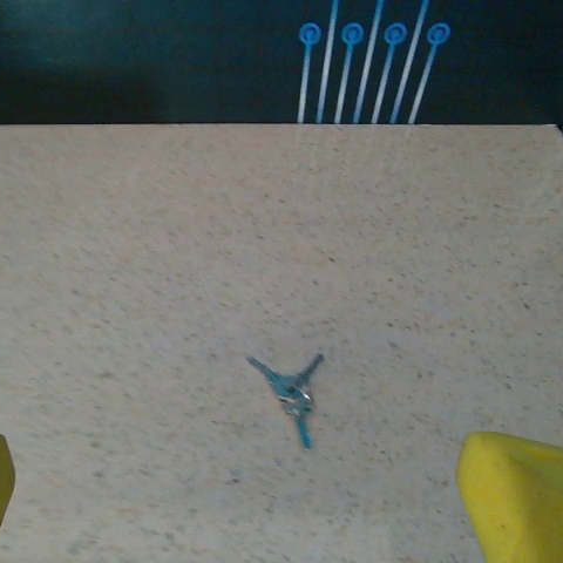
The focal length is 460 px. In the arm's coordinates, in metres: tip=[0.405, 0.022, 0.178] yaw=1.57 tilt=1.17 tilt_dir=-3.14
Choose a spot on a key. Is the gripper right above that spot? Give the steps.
Key: at (292, 393)
Where the gripper would land: below the image
Gap right in the image ≈ 0.035 m
Gap up in the image ≈ 0.098 m
Image right, in the arm's axes = (cos(yaw), sin(yaw)) = (cos(1.57), sin(1.57)) = (0.001, 1.000)
Image up, in the arm's axes = (-sin(yaw), cos(yaw)) = (-1.000, 0.001)
Move = gap right × image right + gap up × image up = 0.035 × (0.001, 1.000) + 0.098 × (-1.000, 0.001) = (-0.098, 0.035) m
New position = tip + move = (0.405, 0.022) + (-0.098, 0.035) = (0.307, 0.057) m
Distance to move = √((-0.098)² + 0.035²) = 0.104 m
Lined up (within 0.02 m)? 0.104 ≥ 0.02, so no
